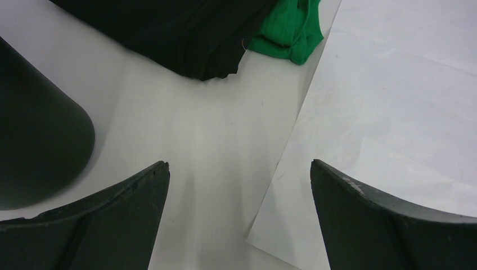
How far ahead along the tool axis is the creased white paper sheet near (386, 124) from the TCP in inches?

2.8 in.

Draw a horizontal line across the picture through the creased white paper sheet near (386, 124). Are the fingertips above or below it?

Below.

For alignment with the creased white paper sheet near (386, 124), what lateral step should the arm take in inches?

Right: 5.4 in.

